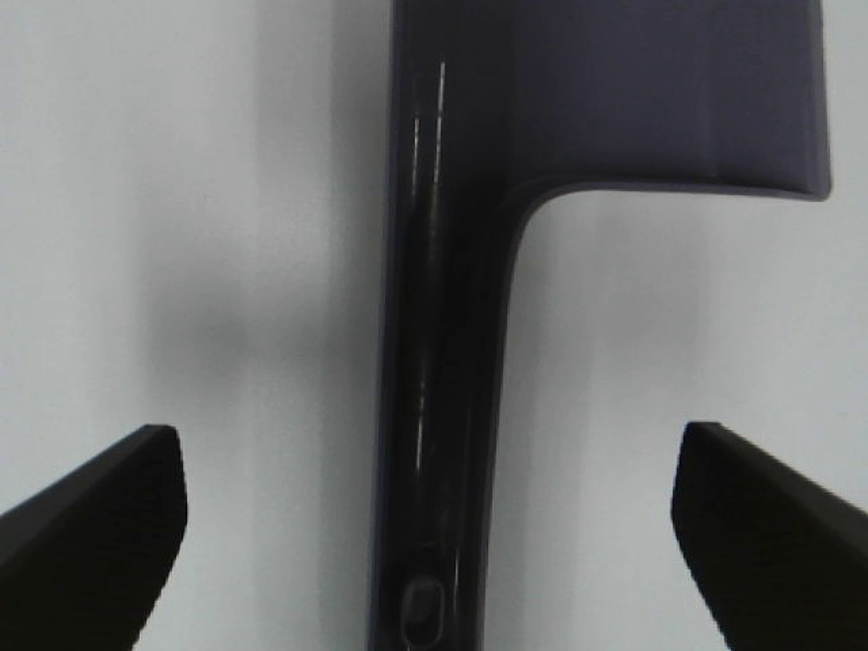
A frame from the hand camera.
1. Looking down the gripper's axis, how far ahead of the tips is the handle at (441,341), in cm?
~6.5 cm.
